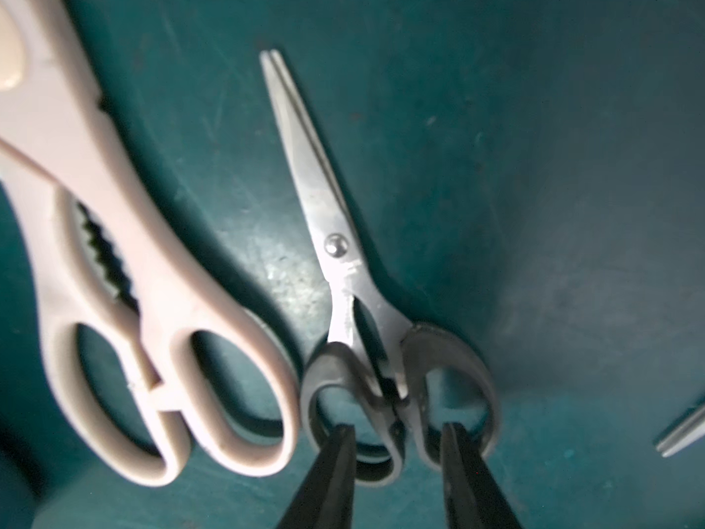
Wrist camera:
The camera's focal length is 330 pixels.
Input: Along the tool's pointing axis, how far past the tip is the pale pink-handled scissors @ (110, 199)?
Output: 11 mm
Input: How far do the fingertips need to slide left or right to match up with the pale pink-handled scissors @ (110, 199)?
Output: 66 mm left
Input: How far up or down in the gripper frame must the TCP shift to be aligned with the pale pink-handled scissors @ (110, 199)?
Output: 66 mm up
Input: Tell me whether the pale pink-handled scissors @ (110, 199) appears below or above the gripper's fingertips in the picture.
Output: above
